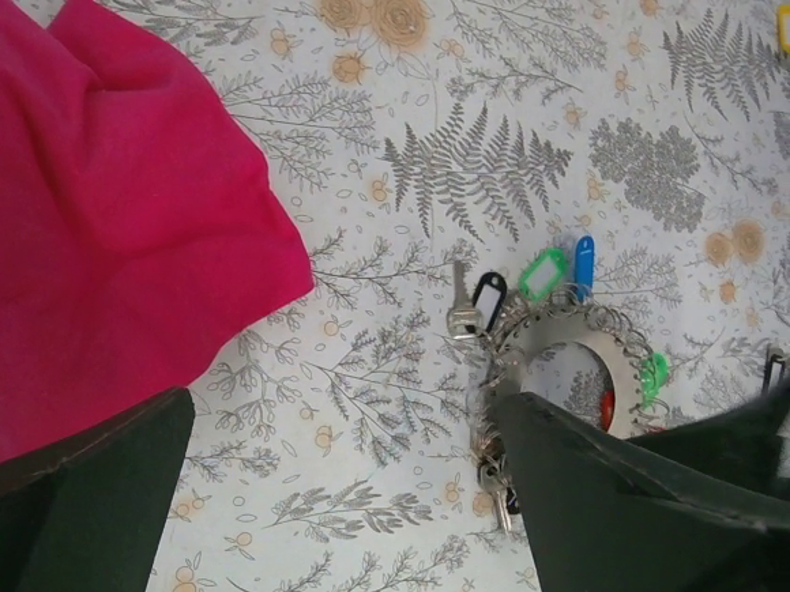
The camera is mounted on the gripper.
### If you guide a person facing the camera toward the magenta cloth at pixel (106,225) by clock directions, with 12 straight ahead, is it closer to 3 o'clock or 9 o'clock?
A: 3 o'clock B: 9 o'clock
A

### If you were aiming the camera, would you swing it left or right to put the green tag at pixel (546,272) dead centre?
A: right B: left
A

